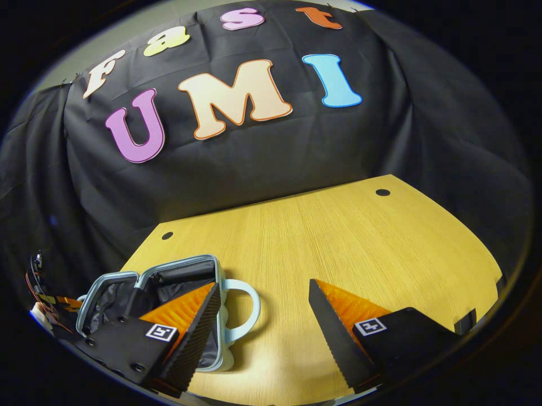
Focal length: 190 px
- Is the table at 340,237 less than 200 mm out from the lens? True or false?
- False
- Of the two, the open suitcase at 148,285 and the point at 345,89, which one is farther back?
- The point at 345,89
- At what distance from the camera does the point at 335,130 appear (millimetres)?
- 606 mm
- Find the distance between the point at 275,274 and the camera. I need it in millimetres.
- 395 mm
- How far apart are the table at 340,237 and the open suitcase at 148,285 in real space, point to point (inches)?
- 21.3 in
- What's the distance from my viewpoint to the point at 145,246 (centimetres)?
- 61.9 cm
